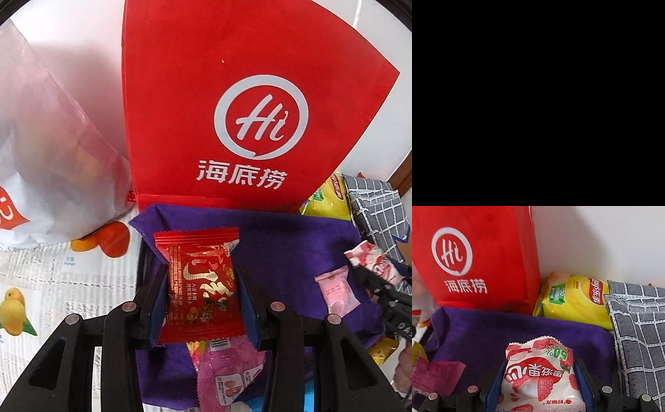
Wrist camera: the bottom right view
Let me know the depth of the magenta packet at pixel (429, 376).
That's 13.3 cm.
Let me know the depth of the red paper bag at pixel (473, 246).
That's 15.5 cm.
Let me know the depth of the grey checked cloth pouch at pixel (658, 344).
That's 17.0 cm.
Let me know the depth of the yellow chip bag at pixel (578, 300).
That's 23.3 cm.
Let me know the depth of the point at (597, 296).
That's 23.9 cm.
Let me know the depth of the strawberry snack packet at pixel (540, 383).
That's 8.0 cm.
